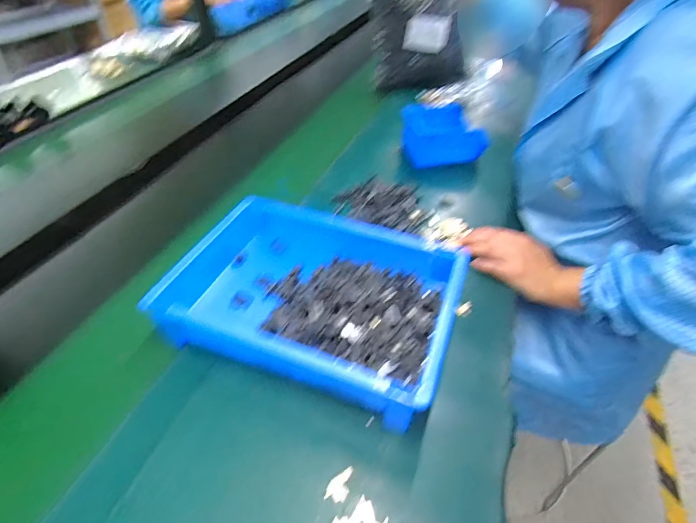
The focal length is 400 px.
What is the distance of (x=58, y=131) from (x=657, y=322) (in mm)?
1129

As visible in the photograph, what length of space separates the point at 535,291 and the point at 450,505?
301mm

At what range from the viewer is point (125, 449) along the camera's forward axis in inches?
14.16

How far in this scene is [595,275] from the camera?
45.9cm

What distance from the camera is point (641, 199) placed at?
1.459 ft

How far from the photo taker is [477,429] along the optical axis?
0.372 metres

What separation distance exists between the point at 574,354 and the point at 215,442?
0.512m

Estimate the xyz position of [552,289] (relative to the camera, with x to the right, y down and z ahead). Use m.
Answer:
(0.264, 0.036, 0.514)

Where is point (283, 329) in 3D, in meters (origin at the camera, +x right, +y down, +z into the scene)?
(-0.071, 0.075, 0.440)

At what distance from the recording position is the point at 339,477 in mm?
350

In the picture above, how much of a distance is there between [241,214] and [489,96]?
66.9 centimetres

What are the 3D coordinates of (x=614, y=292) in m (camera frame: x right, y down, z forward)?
(0.293, 0.034, 0.437)

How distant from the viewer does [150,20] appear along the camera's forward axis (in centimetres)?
151.5

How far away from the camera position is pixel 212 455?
1.168 ft

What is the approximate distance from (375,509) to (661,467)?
110.5cm

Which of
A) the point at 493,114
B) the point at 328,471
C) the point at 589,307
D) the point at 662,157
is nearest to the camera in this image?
the point at 328,471

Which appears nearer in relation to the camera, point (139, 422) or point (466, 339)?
point (139, 422)

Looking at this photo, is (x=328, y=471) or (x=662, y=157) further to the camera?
(x=662, y=157)

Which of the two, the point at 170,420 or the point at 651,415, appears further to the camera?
the point at 651,415

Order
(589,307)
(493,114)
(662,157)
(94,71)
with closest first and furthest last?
(662,157) → (589,307) → (493,114) → (94,71)

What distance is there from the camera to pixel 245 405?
387 mm

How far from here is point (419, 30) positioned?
918mm

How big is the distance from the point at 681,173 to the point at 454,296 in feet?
0.825
